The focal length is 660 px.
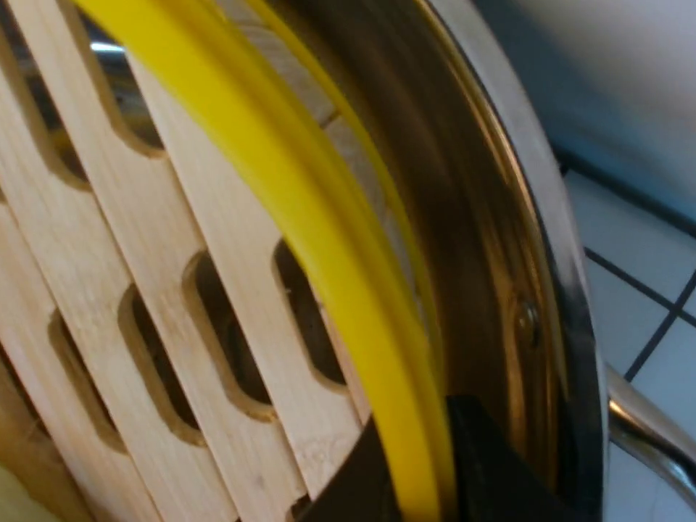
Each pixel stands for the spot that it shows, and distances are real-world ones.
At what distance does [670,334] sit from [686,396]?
1.7 cm

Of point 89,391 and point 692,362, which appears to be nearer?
point 89,391

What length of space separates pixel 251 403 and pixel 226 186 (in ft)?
0.132

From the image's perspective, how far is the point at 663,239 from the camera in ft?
0.581

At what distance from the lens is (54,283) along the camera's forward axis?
11.2 cm

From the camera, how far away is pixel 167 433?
0.121m

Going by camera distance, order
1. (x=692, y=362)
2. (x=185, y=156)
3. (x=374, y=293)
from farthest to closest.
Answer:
(x=692, y=362), (x=185, y=156), (x=374, y=293)

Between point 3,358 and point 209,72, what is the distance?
8.5cm

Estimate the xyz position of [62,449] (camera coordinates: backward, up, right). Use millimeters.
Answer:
(-124, -34, -52)

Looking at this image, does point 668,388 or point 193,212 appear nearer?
point 193,212

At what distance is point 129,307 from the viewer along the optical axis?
114 millimetres

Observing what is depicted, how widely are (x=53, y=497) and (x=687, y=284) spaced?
0.160m

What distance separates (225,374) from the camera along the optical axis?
0.118 metres

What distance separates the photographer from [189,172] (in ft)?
0.344

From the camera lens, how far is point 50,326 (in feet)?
0.379

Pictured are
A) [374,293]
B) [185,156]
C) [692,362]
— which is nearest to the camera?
[374,293]

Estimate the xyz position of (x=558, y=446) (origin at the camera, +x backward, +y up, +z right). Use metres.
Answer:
(-0.114, -0.033, 0.037)

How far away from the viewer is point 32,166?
106mm

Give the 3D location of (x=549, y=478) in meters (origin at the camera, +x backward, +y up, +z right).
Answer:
(-0.117, -0.040, 0.036)

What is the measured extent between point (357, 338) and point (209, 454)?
63 millimetres

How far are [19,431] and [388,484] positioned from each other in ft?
0.249

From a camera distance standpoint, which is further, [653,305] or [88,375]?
[653,305]

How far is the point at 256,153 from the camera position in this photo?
0.064 metres
